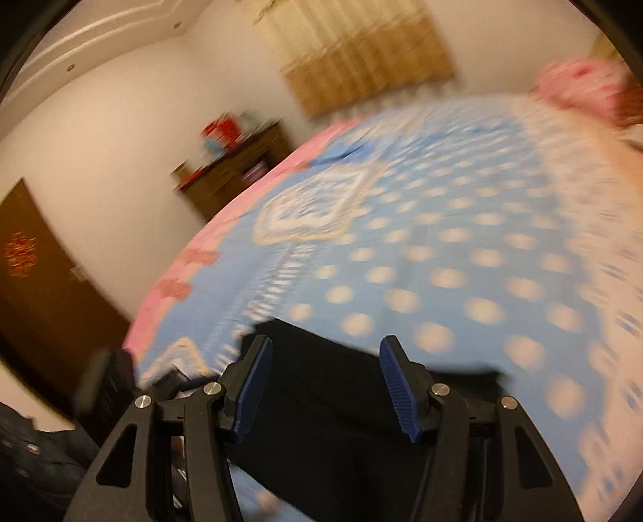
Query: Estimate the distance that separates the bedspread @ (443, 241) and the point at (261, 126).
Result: ~103.8 inches
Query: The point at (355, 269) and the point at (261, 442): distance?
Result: Estimated: 9.5 inches.
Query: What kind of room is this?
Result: A bedroom
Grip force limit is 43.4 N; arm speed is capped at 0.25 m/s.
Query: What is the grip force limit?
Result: The grip force limit is 43.4 N.
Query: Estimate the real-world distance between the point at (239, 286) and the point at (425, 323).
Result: 13.5 inches
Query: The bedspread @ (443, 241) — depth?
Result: 11.2 inches from the camera.
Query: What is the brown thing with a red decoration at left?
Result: A door
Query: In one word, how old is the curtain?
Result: Unknown
